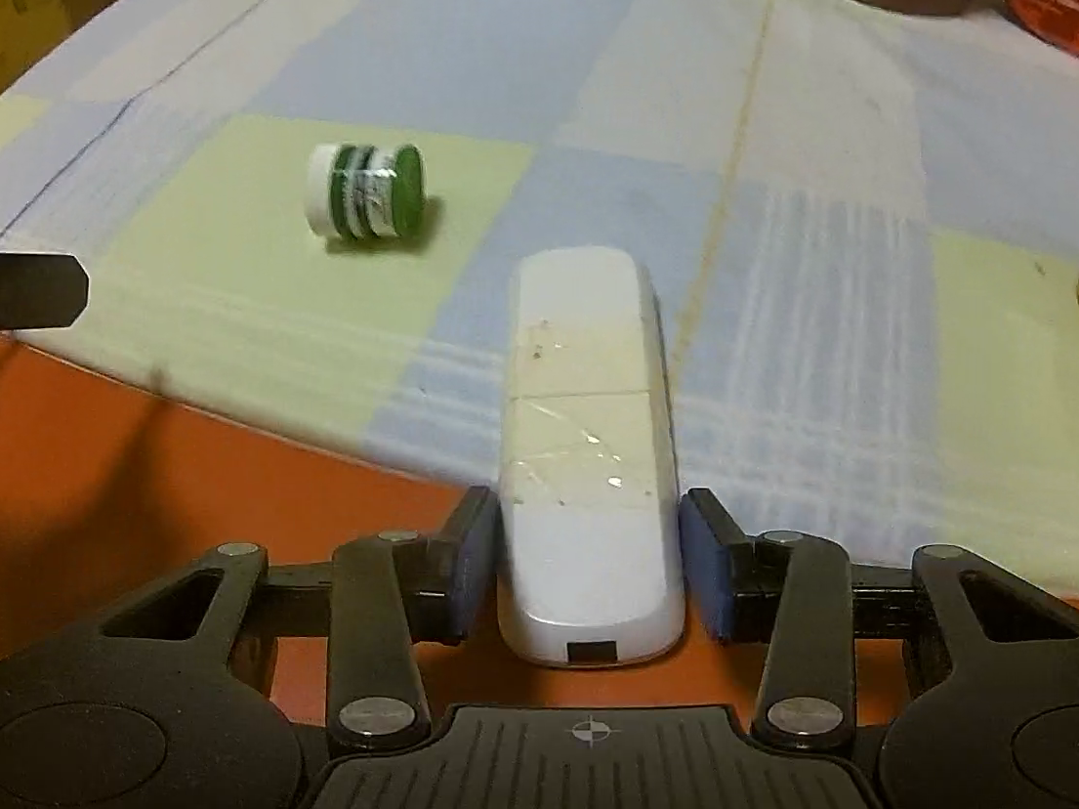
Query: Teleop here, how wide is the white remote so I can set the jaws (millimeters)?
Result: 36 millimeters
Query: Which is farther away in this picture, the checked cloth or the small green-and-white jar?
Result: the checked cloth
